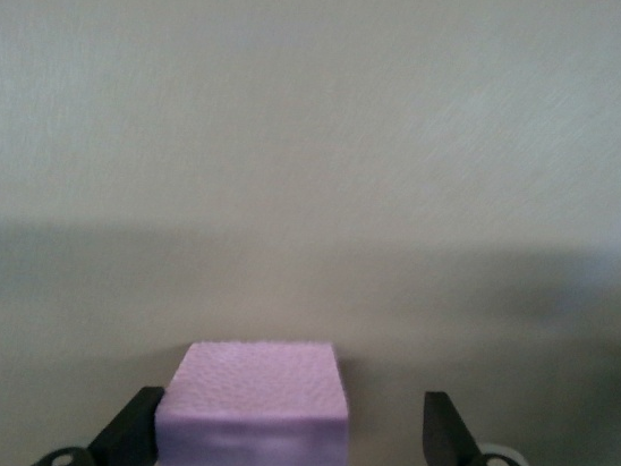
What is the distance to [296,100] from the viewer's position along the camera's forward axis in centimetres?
17.8

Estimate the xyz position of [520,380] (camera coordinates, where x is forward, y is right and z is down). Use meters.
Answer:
(0.194, 0.096, 0.067)

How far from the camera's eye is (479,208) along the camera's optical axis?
0.609 feet

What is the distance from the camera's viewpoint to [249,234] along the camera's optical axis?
183 mm

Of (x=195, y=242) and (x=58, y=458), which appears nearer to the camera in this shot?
(x=58, y=458)

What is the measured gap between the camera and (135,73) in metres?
0.175

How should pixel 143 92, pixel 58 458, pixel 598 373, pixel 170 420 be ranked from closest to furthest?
pixel 58 458
pixel 170 420
pixel 143 92
pixel 598 373

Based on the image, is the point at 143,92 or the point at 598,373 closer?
the point at 143,92

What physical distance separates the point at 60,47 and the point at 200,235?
0.089 m

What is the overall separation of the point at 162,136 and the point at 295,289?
0.082 m

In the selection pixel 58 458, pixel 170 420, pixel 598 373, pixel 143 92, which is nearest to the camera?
pixel 58 458

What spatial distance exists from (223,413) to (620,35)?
0.213m

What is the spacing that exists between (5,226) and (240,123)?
10.3 centimetres

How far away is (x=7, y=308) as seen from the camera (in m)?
0.181

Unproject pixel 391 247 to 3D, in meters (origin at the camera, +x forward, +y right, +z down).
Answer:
(0.186, 0.034, 0.006)

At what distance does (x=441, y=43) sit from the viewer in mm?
178

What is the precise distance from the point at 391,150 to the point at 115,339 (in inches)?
5.50

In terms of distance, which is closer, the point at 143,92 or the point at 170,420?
the point at 170,420

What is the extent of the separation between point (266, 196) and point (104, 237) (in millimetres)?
68

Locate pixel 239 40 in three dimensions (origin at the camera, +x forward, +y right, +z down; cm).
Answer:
(17.5, -2.8, -7.5)

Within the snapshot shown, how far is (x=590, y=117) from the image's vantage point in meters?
0.184

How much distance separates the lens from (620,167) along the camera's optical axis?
0.611ft

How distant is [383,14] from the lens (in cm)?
17.6
